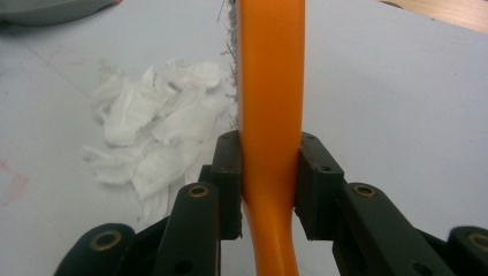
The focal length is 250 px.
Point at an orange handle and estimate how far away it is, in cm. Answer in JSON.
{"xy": [269, 20], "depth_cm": 8.1}
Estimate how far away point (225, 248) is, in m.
0.17
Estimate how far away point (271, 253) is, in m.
0.09
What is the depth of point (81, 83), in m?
0.27
